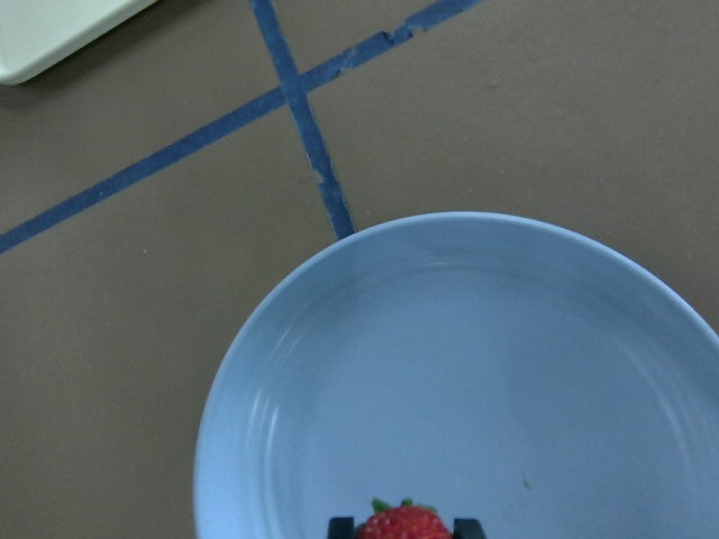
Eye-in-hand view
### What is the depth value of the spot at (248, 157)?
243 mm

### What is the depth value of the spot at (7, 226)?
281 mm

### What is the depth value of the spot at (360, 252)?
198 mm

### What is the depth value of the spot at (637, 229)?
192 mm

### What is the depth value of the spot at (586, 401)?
188 mm

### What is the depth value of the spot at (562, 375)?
191 mm

